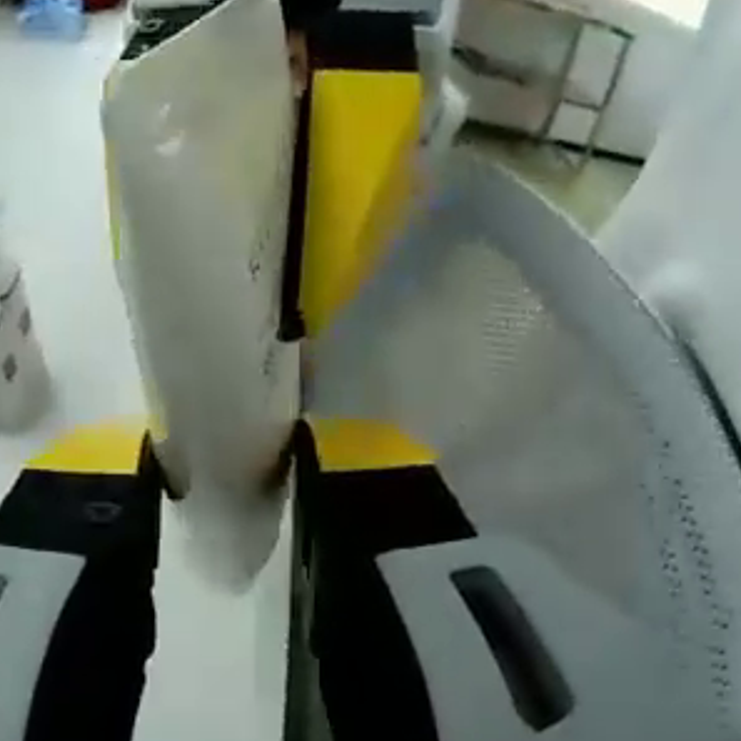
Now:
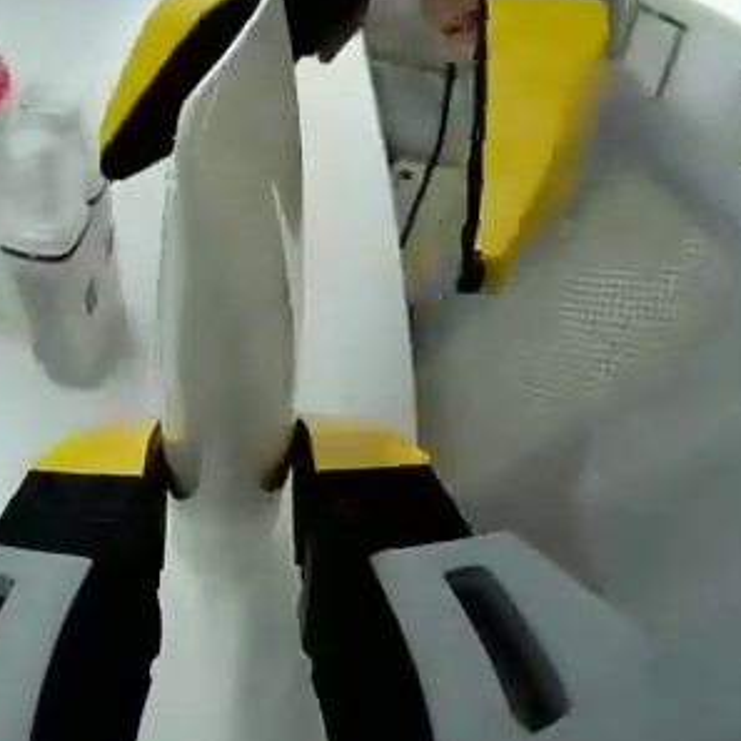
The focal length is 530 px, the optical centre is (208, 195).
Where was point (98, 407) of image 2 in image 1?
[26, 453]
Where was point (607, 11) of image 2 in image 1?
moved
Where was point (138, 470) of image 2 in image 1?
on the gripper
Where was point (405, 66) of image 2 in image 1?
hidden
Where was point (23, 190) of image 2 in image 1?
out of view
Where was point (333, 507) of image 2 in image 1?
on the gripper
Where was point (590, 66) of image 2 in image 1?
moved
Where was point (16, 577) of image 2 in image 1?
on the gripper
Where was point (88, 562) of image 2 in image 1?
on the gripper
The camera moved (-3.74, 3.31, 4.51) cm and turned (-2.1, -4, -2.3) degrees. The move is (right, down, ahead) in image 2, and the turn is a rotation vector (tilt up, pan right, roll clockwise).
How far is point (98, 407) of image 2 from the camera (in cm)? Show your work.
Same point in image 1: (26, 453)
Lens distortion: too large to triangulate
Depth ≈ 21.5 cm
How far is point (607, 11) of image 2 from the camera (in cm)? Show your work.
Same point in image 1: it moved, so can't triangulate
Depth ≈ 7.6 cm
